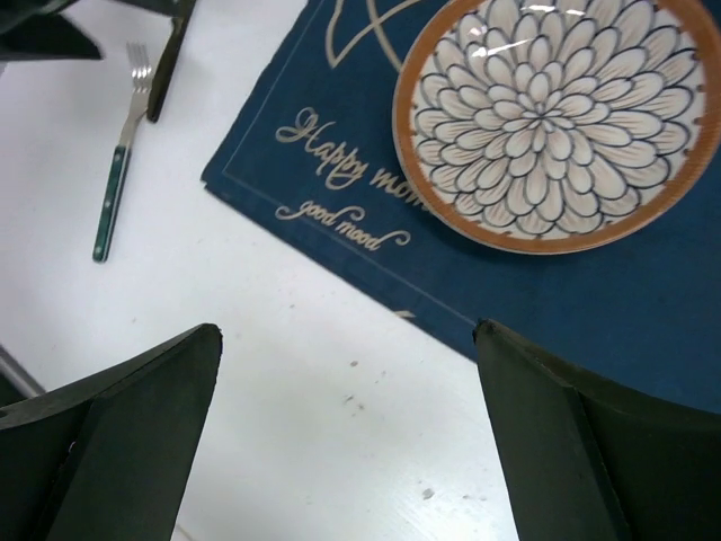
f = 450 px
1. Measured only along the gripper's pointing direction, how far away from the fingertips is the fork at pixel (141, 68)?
36.3 cm.
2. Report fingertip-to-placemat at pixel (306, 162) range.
25.6 cm.
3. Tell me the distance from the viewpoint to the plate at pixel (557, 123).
31.3 cm.
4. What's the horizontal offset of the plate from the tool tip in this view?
Right by 14.4 cm.
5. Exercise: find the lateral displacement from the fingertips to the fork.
Left by 21.5 cm.
